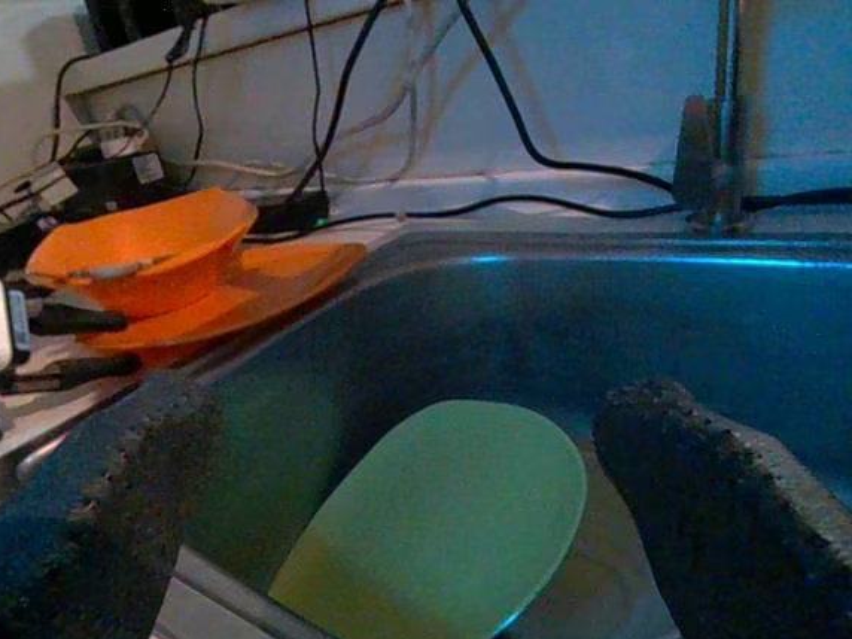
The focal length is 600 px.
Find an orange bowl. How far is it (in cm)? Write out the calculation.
Location: (194, 256)
Opposite edges: (48, 285), (241, 237)
Apparent size = sqrt((241 - 48)^2 + (285 - 237)^2) = 199 px
True size: about 15.6 cm
Depth = focal length * true size / apparent size = 600 * 15.6 / 199 = 47.0 cm
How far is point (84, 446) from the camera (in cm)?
7.2
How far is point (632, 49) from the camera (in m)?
0.454
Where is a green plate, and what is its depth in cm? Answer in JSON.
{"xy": [446, 529], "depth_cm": 36.7}
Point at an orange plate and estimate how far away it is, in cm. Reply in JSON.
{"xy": [274, 279], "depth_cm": 51.5}
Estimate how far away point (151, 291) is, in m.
0.460
